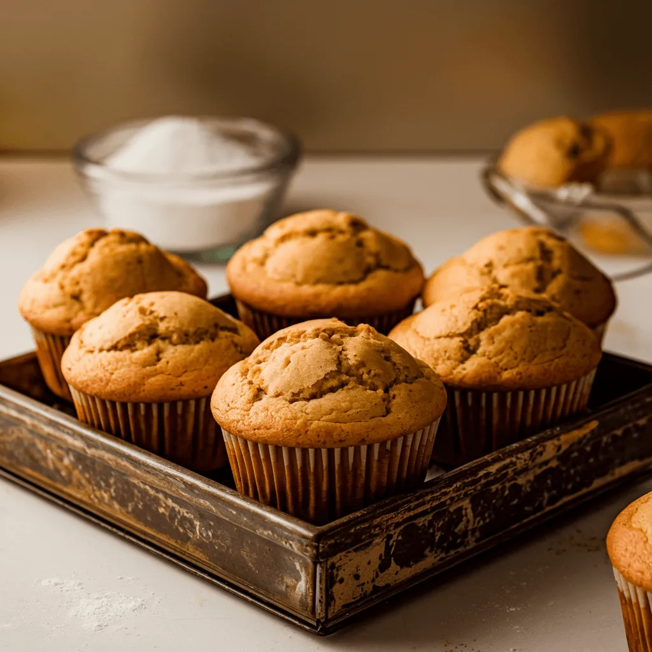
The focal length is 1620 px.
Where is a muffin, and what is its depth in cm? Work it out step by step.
Position in the image: (328, 419)
Edge pixels: (223, 429), (444, 405)
Apparent size = sqrt((444 - 223)**2 + (429 - 405)**2) = 222 px
Physical size ~ 7.3 cm
Distance from the camera = focal length * physical size / apparent size = 1620 * 7.3 / 222 = 53.3 cm
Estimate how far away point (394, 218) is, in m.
0.983
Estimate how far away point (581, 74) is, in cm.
111.2
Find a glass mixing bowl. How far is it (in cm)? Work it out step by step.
Position in the image: (192, 195)
Edge pixels: (88, 191), (286, 188)
Apparent size = sqrt((286 - 88)**2 + (191 - 188)**2) = 198 px
Physical size ~ 10.6 cm
Distance from the camera = focal length * physical size / apparent size = 1620 * 10.6 / 198 = 86.7 cm
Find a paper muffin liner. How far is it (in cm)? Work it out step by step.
Position in the image: (330, 474)
Edge pixels: (236, 480), (428, 466)
Apparent size = sqrt((428 - 236)**2 + (480 - 466)**2) = 193 px
Physical size ~ 6.3 cm
Distance from the camera = focal length * physical size / apparent size = 1620 * 6.3 / 193 = 52.9 cm
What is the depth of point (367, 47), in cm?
109.0
